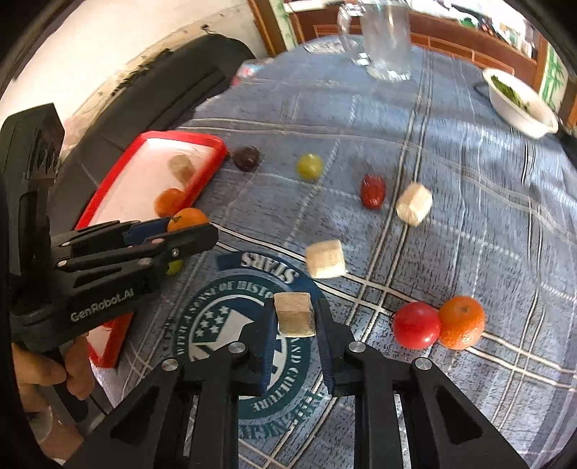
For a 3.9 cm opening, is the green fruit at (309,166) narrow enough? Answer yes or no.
Yes.

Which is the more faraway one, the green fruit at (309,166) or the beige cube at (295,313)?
green fruit

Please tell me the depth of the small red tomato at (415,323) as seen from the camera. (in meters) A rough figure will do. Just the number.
0.11

